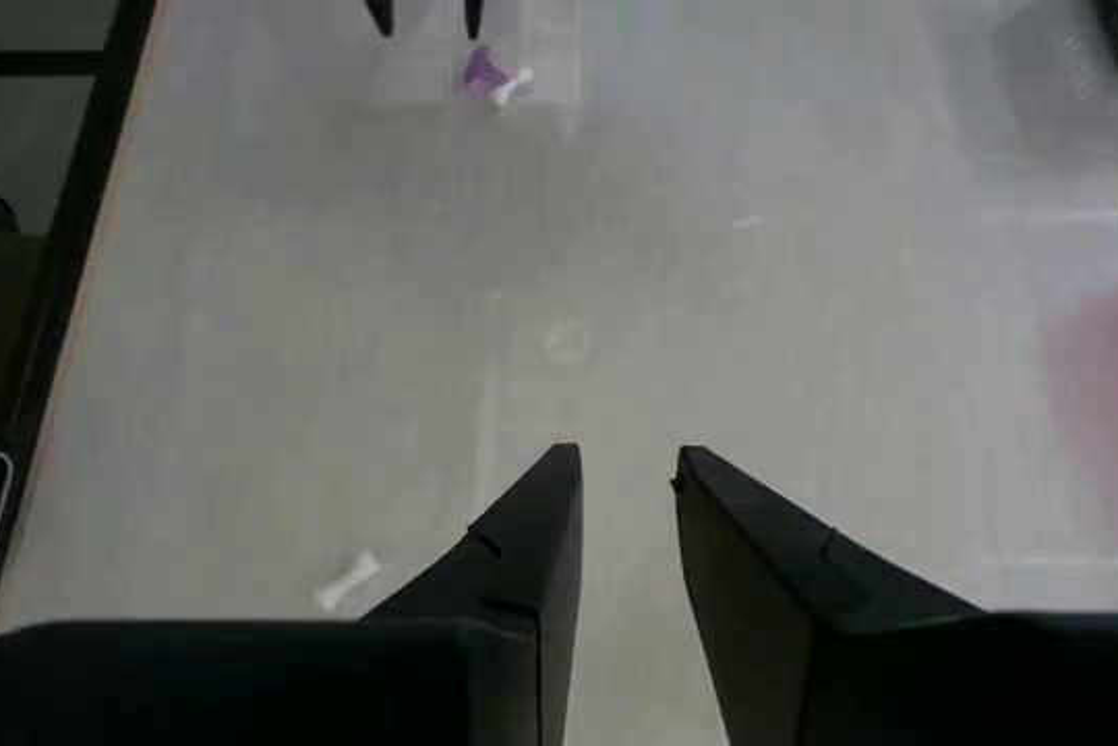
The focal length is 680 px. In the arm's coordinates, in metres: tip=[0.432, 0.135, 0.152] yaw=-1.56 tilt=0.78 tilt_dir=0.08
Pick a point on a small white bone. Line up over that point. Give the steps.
Small white bone: pixel (338, 589)
Spot straight below the gripper: (638, 588)
Error right in the picture ≈ -0.109 m
Error up in the picture ≈ -0.001 m
Picture right, in the arm's axes = (cos(yaw), sin(yaw)) = (cos(-1.56), sin(-1.56)) = (0.011, -1.000)
Picture up, in the arm's axes = (-sin(yaw), cos(yaw)) = (1.000, 0.011)
Move = error right × picture right + error up × picture up = -0.109 × (0.011, -1.000) + (-0.001) × (1.000, 0.011) = (-0.002, 0.109) m
Target = tip + move = (0.432, 0.135) + (-0.002, 0.109) = (0.430, 0.244) m
Length of the move = √((-0.002)² + 0.109²) = 0.109 m
Lined up before the move (within 0.02 m)? 0.109 ≥ 0.02, so no
